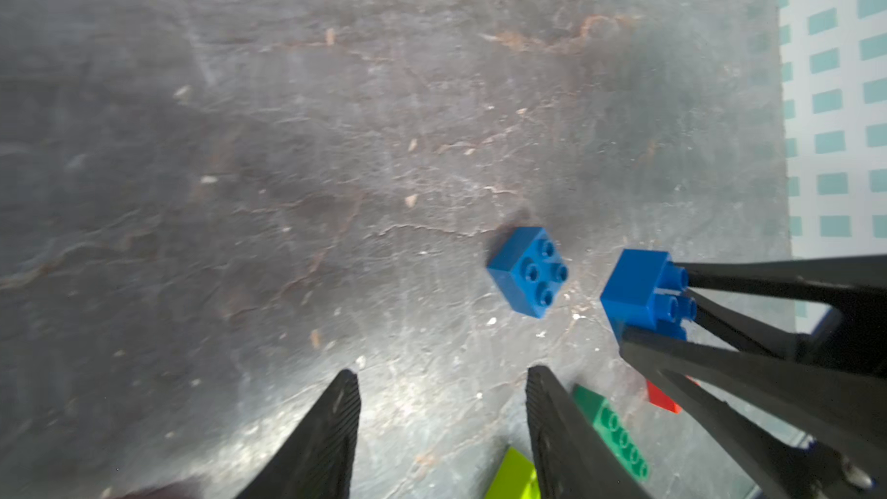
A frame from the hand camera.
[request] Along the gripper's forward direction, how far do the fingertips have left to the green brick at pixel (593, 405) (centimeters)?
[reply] 6cm
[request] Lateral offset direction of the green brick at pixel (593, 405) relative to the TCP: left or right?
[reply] right
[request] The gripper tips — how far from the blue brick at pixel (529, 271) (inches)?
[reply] 3in
